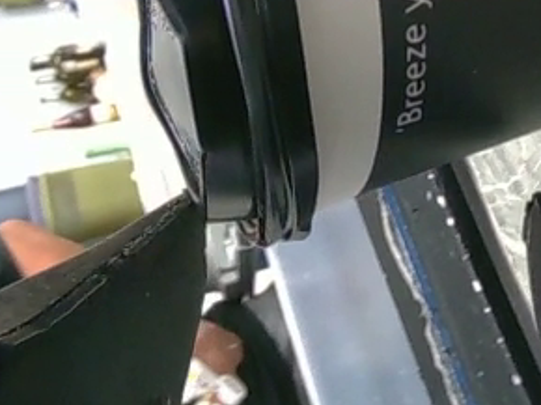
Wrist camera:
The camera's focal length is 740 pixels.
Who is nearer to the camera, the spot at (303, 348) or the spot at (454, 176)? Answer in a sentence. -> The nearer one is the spot at (454, 176).
quick q: the spot at (263, 387) under 80 inches from the cam? -> yes
From where the camera stands, is the spot at (77, 12) or the spot at (321, 99) closer? Tell me briefly. -> The spot at (321, 99), by the look of it.
In the actual world, the spot at (92, 178) is how far from the spot at (77, 12), in inches? Round it. Answer in a sentence. -> It's about 32 inches.
I'd like to know the distance between the spot at (321, 99) and the spot at (263, 387). (Unit: inches) Round it. Tell me briefly. -> Somewhere around 38 inches.
Please report the distance between the lens and the spot at (416, 135). (Unit: inches) Round it. Answer in a sentence. -> It's 4 inches away.
So how far is the spot at (416, 135) from the spot at (303, 348), in inches? Round it. Answer in a sentence. -> I get 29 inches.
